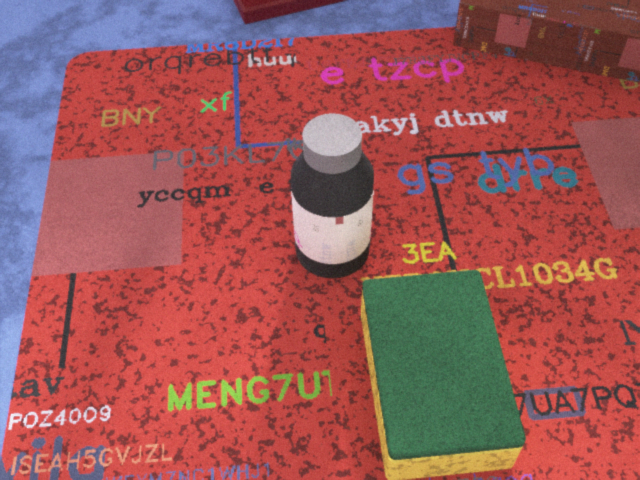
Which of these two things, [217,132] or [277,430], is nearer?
[277,430]

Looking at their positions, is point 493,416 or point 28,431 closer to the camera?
point 493,416

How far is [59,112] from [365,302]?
0.908 ft

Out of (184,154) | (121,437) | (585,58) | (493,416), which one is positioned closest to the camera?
(493,416)

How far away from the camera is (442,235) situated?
1.539 feet

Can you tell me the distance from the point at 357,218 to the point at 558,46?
0.778 ft

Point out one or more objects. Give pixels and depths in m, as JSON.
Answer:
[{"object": "bottle", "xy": [332, 198], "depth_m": 0.396}]

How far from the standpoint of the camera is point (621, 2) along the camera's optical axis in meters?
0.543

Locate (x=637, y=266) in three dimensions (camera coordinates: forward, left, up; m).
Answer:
(0.453, -0.187, -0.016)

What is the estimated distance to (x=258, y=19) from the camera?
59.5 cm

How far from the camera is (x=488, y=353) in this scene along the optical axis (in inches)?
15.03

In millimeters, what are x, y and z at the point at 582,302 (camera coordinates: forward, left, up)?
(439, -150, -36)

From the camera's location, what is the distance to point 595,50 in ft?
1.770

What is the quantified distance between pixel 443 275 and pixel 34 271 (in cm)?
24.1

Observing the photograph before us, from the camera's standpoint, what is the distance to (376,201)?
486 mm

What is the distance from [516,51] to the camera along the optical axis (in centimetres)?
56.2

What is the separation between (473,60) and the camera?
22.29 inches

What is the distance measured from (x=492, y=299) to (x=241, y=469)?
0.557ft
